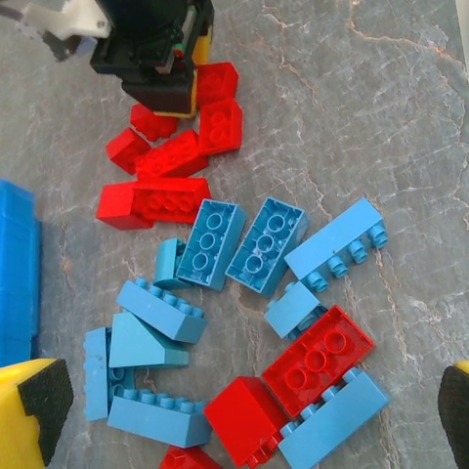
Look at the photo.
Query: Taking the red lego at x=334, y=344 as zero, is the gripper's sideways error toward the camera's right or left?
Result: left
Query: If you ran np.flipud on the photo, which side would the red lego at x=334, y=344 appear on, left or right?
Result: right
